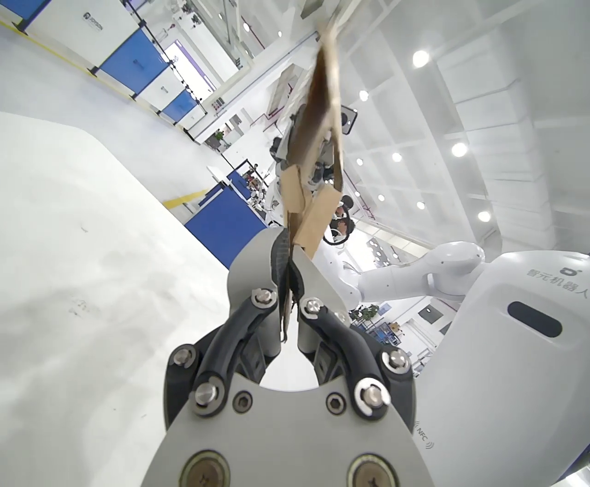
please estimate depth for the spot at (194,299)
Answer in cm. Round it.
It's 43 cm away.
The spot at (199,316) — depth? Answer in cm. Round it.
I'd say 40 cm.
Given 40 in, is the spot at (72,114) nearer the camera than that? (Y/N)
N
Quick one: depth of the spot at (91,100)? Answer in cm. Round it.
Close to 243 cm.
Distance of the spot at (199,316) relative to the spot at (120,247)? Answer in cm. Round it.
It comes to 18 cm.
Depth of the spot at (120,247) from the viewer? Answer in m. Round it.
Roughly 0.35 m.
